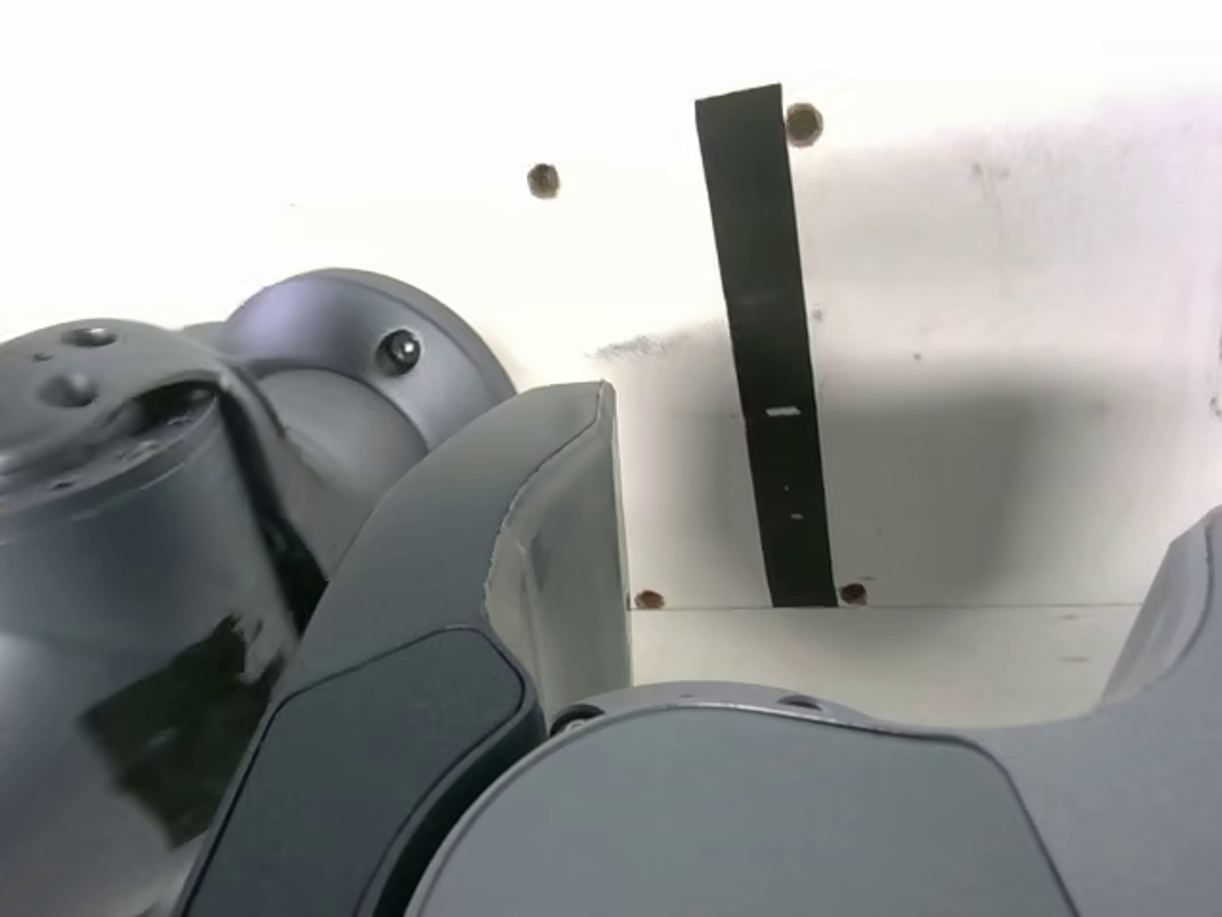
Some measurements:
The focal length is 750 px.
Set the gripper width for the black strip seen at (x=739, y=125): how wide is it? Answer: 19 millimetres
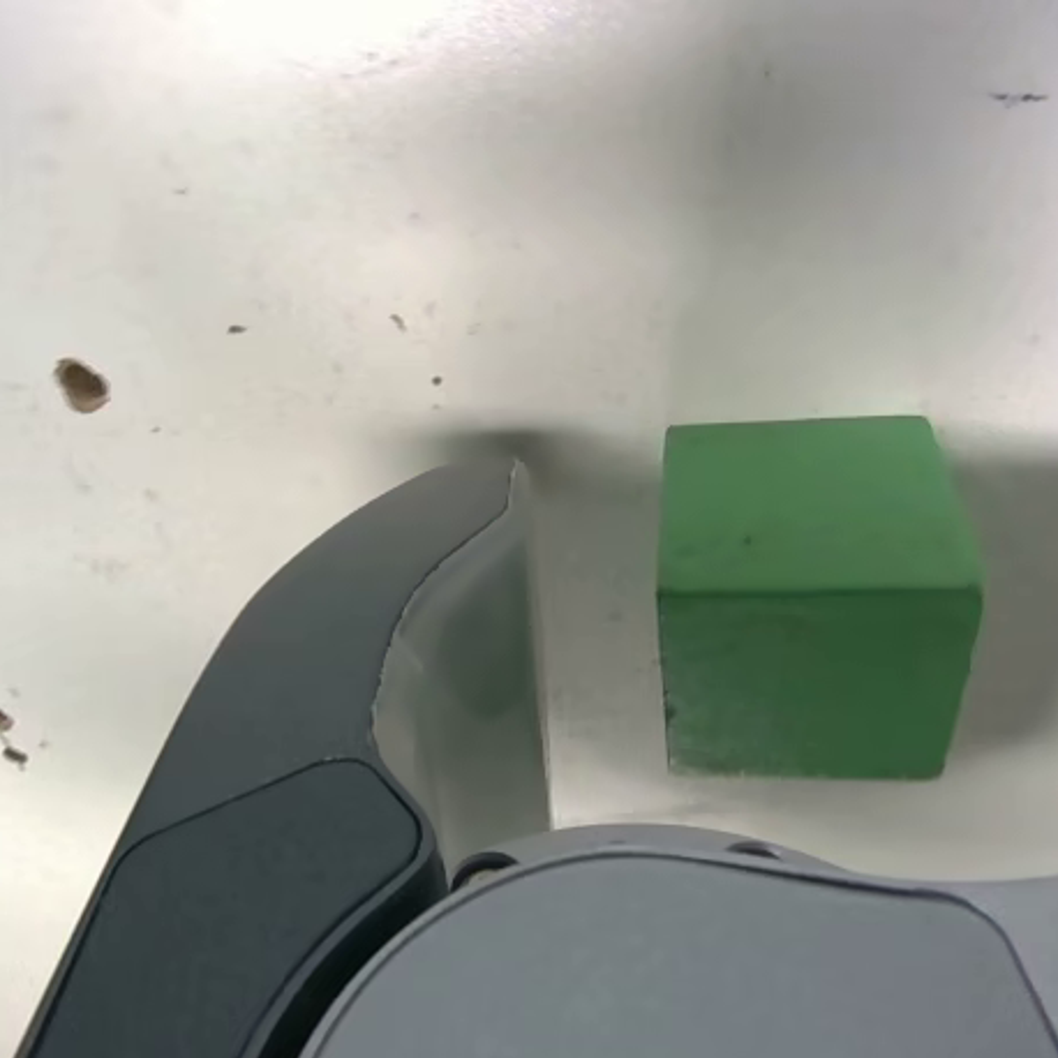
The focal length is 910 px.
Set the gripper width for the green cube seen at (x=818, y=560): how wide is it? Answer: 39 millimetres
